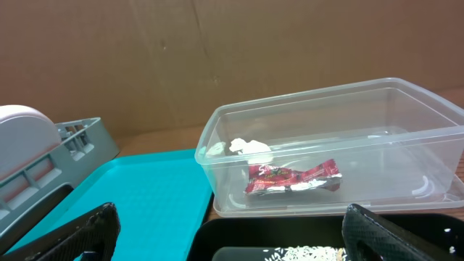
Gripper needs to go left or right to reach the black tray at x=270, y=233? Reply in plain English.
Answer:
The lateral correction needed for the black tray at x=270, y=233 is to the right.
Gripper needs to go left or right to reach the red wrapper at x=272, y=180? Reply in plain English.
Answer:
The lateral correction needed for the red wrapper at x=272, y=180 is to the right.
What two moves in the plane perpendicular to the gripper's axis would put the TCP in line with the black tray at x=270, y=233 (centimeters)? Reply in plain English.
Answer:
The sideways and vertical offset from the gripper's axis to the black tray at x=270, y=233 is 5 cm right and 15 cm down.
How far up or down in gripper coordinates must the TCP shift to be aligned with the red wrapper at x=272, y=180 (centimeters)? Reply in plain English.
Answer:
The up/down offset of the red wrapper at x=272, y=180 from the tool axis, in the gripper frame, is 12 cm down.
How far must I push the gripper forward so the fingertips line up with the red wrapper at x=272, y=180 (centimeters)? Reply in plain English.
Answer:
The red wrapper at x=272, y=180 lies ahead of the gripper tips, along the gripper axis, by 19 cm.
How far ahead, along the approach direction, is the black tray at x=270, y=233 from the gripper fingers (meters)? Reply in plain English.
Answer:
The approach depth from the fingertips to the black tray at x=270, y=233 is about 0.13 m.
